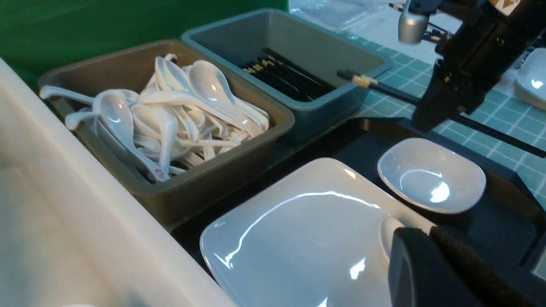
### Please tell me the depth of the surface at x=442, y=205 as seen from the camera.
48.7cm

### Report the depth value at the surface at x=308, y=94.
69.3cm

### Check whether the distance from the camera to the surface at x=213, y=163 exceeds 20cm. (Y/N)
Y

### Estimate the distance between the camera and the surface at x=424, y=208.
48.0cm

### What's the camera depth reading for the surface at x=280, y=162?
55.2cm

